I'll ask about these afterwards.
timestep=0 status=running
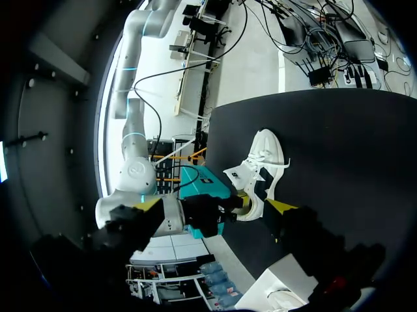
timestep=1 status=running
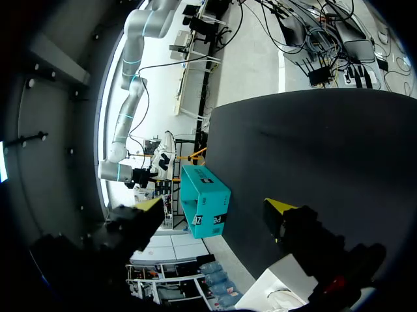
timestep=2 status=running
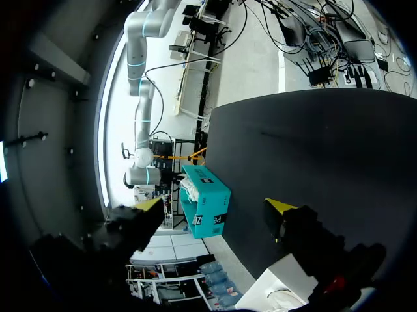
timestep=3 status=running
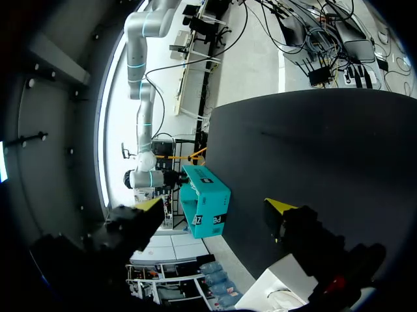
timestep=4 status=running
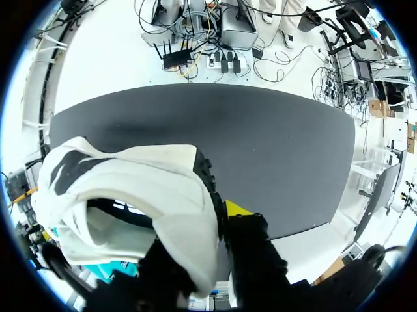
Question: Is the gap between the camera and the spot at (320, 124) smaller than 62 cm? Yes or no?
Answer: yes

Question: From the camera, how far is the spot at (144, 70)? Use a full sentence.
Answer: In camera coordinates, the spot at (144, 70) has a depth of 86.1 cm.

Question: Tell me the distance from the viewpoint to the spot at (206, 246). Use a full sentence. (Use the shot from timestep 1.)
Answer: The camera is separated from the spot at (206, 246) by 280.0 cm.

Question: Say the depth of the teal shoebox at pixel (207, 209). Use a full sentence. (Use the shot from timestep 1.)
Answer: The picture puts the teal shoebox at pixel (207, 209) at a depth of 58.4 cm.

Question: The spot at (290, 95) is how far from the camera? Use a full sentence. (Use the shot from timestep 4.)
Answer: The picture puts the spot at (290, 95) at a depth of 24.7 cm.

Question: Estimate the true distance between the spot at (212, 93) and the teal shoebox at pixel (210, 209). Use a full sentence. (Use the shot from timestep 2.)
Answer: The 3D distance between the spot at (212, 93) and the teal shoebox at pixel (210, 209) comes to 286.0 cm.

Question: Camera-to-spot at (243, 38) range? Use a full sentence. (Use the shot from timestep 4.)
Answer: The z-distance from the camera to the spot at (243, 38) is 63.8 cm.

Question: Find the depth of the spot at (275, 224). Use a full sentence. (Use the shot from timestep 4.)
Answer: The spot at (275, 224) lies at roughly 31.5 cm from the camera.

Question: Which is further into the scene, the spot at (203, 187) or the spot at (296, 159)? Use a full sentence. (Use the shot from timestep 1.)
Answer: When the spot at (203, 187) and the spot at (296, 159) are compared by camera distance, the farther is the spot at (203, 187).

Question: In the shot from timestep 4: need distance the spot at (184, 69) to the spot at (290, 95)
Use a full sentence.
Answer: Measured point to point, the spot at (184, 69) and the spot at (290, 95) are 81.6 cm apart.

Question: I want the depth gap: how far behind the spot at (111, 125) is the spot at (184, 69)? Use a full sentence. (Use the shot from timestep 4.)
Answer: Compared with the spot at (111, 125), the spot at (184, 69) is farther from the lens by 55.9 cm.

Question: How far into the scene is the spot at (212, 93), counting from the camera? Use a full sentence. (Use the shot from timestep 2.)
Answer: The range from the camera to the spot at (212, 93) is 294.3 cm.

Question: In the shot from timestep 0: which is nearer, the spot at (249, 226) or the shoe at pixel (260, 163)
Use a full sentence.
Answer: Of the spot at (249, 226) and the shoe at pixel (260, 163), nearest the camera position is the shoe at pixel (260, 163).

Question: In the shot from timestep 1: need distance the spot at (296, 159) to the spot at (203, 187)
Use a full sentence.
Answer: The distance separating the spot at (296, 159) and the spot at (203, 187) is roughly 41.4 cm.

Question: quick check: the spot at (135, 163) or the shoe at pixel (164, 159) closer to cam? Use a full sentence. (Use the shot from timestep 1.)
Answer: Depth-wise, of the spot at (135, 163) and the shoe at pixel (164, 159), the nearer is the shoe at pixel (164, 159).

